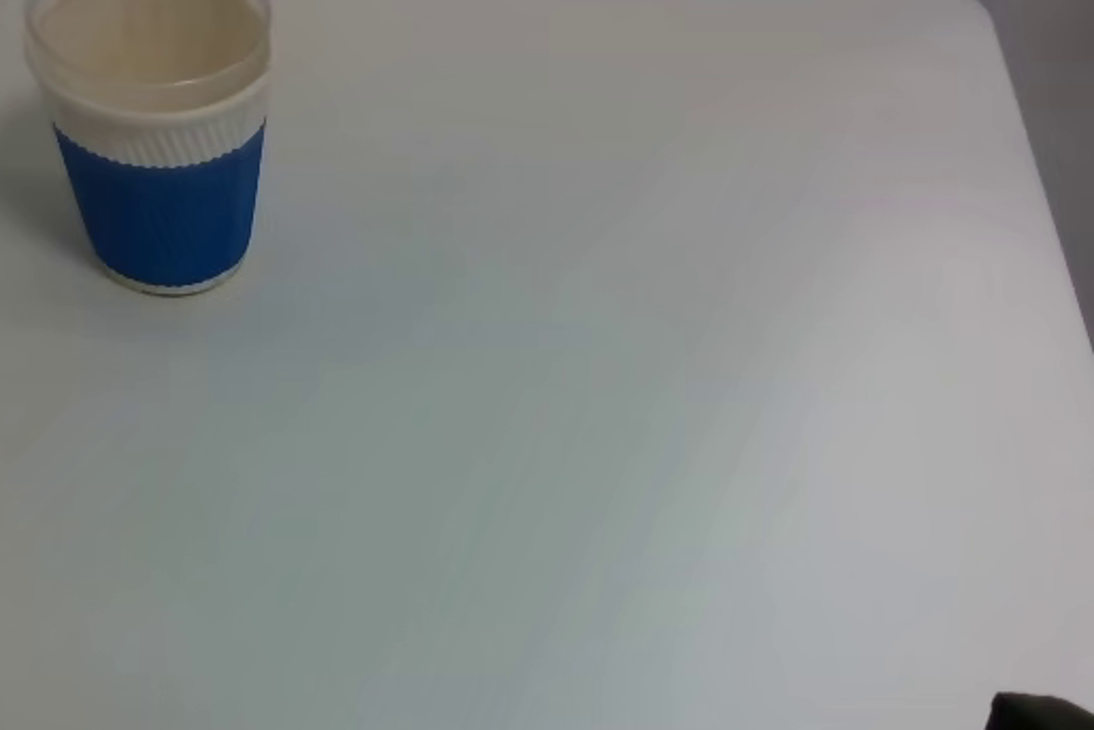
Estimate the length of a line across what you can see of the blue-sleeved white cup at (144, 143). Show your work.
Actual size ≈ 5.2 cm
Edge pixels: (58, 143), (262, 143)
Size in pixels = 262 − 58 = 204 px
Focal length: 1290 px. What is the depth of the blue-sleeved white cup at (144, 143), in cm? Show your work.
Depth = focal length × actual size ÷ size in pixels = 1290 × 5.2 ÷ 204 = 32.9 cm
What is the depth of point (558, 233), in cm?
41.1
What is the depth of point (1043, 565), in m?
0.352
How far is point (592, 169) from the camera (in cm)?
43.2
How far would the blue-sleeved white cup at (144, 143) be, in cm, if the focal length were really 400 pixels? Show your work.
Depth = focal length × actual size ÷ size in pixels = 400 × 5.2 ÷ 204 = 10.2 cm
